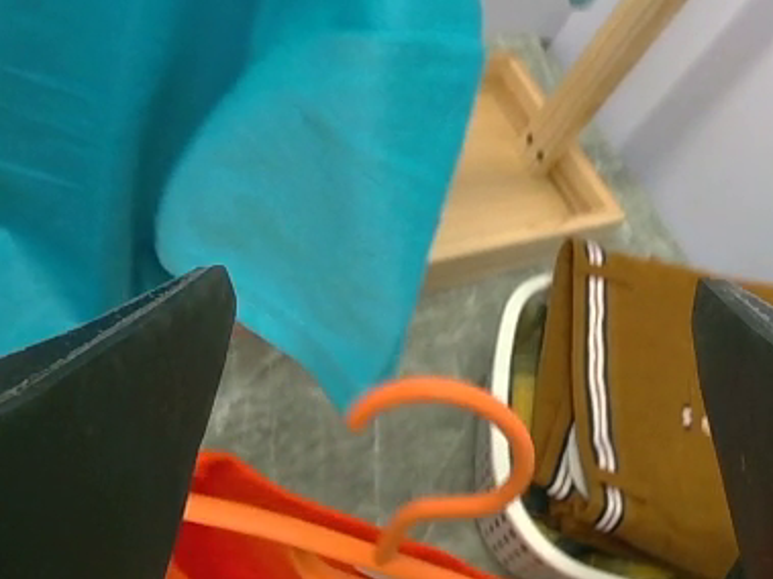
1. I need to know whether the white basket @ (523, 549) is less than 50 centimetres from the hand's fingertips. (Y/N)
Y
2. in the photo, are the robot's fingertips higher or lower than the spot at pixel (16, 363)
Higher
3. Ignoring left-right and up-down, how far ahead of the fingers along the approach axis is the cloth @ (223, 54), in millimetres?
174 millimetres
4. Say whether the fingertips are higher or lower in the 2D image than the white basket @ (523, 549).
Higher
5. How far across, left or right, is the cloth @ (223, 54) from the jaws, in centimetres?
Left 10.9 centimetres
